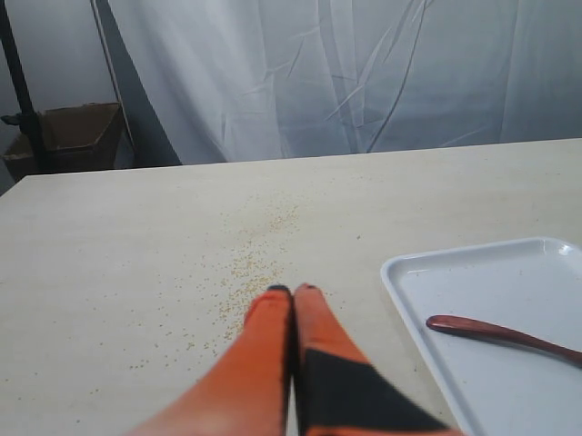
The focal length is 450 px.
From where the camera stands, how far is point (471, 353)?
35.1 cm

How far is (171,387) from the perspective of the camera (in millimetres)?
350

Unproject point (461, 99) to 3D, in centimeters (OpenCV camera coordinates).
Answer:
(31.0, -17.7, 81.1)

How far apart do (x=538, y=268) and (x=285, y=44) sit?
546 millimetres

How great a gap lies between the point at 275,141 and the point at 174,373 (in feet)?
1.86

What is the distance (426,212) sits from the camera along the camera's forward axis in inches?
21.48

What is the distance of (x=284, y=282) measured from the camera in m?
0.45

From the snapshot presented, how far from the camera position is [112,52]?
0.91 metres

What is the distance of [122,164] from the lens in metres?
1.00

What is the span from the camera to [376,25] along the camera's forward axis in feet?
2.50

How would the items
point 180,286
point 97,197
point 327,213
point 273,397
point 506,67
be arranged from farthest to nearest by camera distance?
point 506,67, point 97,197, point 327,213, point 180,286, point 273,397

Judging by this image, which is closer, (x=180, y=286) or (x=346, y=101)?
(x=180, y=286)

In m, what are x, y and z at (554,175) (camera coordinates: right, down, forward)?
(0.350, -0.029, 0.598)

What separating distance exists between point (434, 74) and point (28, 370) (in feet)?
2.38

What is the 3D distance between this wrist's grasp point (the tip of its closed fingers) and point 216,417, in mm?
59

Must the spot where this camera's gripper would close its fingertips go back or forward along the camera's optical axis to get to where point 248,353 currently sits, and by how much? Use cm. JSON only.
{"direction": "back", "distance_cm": 3.8}

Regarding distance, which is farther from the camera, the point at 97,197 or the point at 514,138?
the point at 514,138

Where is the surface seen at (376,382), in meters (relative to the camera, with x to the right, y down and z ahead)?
(0.014, 0.030, 0.074)

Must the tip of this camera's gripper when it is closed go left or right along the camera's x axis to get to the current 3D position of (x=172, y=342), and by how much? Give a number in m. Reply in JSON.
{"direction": "left", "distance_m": 0.103}

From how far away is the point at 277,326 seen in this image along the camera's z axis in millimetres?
93

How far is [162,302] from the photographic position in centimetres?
43.7

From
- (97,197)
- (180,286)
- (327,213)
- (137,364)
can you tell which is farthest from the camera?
(97,197)

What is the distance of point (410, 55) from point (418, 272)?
1.554 ft

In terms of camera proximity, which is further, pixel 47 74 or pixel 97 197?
pixel 47 74

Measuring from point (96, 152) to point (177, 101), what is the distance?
18.2 cm

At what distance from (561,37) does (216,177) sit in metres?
0.61

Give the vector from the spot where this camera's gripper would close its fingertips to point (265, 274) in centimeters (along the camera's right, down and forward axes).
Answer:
(-2.7, 4.8, 34.2)
